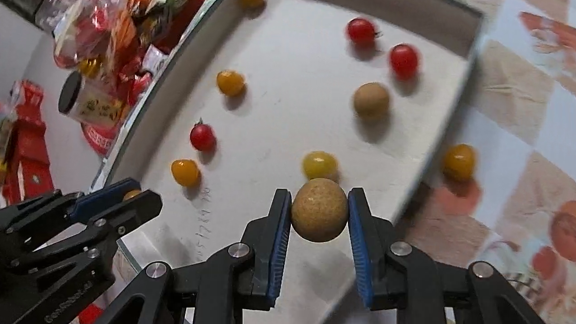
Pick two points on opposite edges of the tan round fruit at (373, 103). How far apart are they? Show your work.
Physical span ≈ 2.3 cm
Edge pixels: (352, 103), (390, 103)
Apparent span = 390 − 352 = 38 px
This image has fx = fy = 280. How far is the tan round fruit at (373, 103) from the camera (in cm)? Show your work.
Depth = focal length × physical span ÷ apparent span = 280 × 2.3 ÷ 38 = 16.9 cm
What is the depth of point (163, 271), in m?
0.06
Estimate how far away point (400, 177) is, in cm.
16.7
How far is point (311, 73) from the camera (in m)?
0.20
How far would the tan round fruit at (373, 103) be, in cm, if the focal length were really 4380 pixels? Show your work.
Depth = focal length × physical span ÷ apparent span = 4380 × 2.3 ÷ 38 = 265.1 cm
